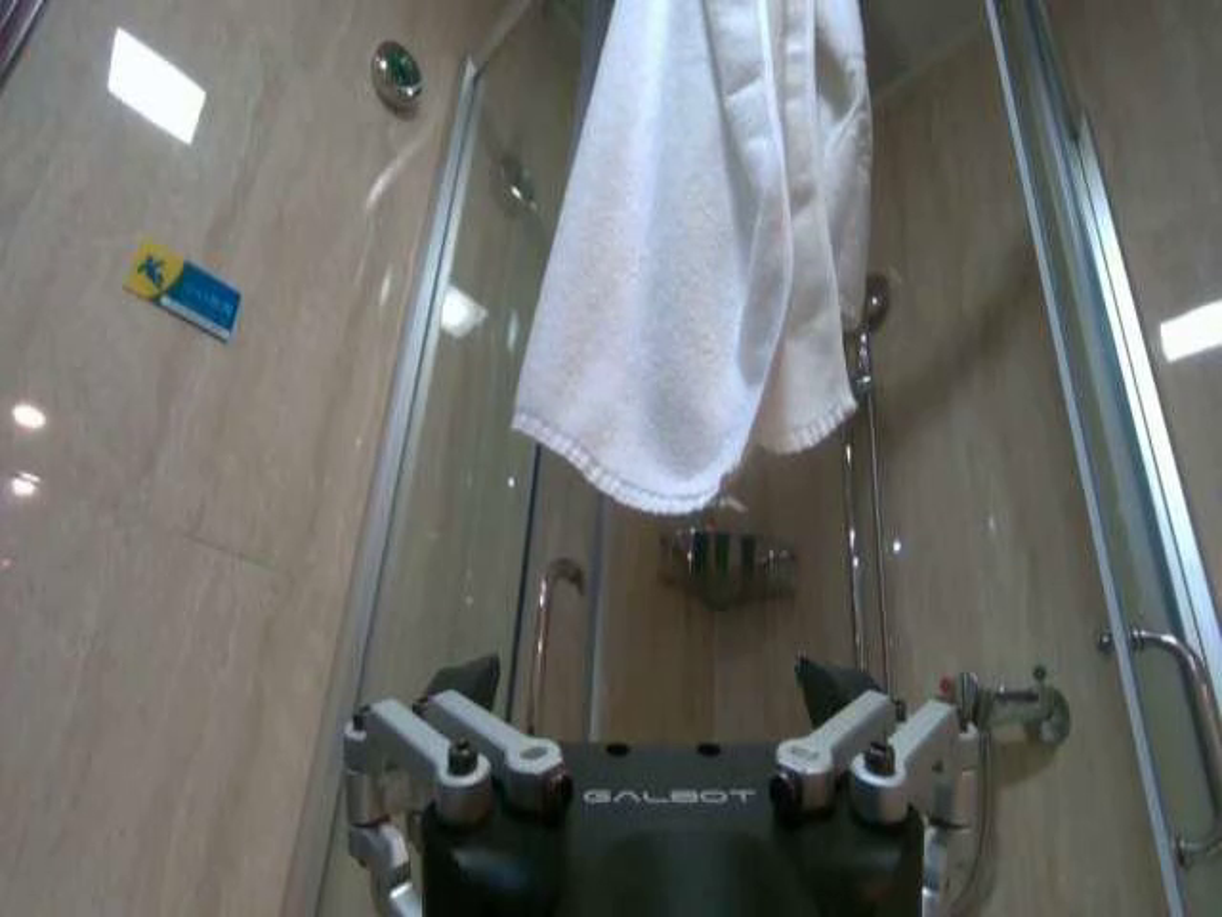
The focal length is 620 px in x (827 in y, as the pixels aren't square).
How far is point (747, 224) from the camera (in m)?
0.556
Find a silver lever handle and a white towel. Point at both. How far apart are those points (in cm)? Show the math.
Silver lever handle: at (1190, 851), depth ≈ 53.6 cm
White towel: at (707, 268), depth ≈ 55.6 cm
Offset in the image plane ≈ 56.9 cm
Depth offset = 55.6 − 53.6 = 2.0 cm
Total distance = √(offset in the image plane² + depth offset²) = √(56.9² + 2.0²) = 56.9 cm
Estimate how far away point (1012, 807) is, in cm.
99.4
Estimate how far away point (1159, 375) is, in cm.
100.2
